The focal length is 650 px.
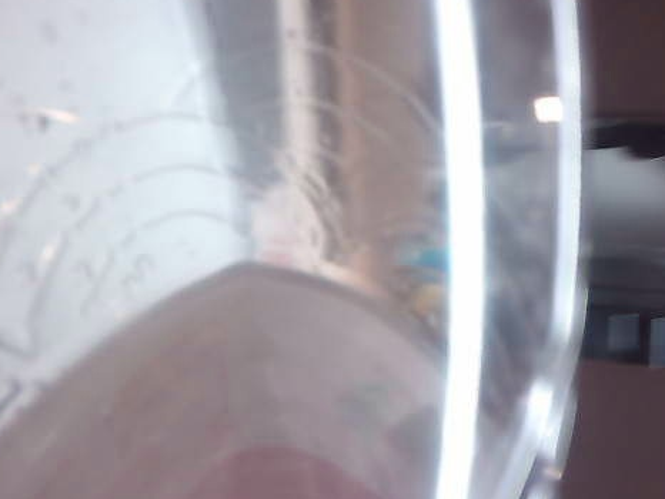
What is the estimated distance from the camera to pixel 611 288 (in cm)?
50.5

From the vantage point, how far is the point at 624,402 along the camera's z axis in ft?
1.691

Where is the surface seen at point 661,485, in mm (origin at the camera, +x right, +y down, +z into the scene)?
(259, 186, 515)

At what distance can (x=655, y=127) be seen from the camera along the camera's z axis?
475 mm

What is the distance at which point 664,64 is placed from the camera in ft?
1.530

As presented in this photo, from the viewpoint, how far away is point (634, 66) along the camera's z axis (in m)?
0.472

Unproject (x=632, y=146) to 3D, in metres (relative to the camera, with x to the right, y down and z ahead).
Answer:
(0.221, -0.076, 0.482)

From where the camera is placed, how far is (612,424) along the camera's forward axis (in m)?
0.520

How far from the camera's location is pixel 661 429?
0.510m

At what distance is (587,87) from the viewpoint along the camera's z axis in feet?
1.590

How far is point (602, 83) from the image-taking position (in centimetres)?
48.0
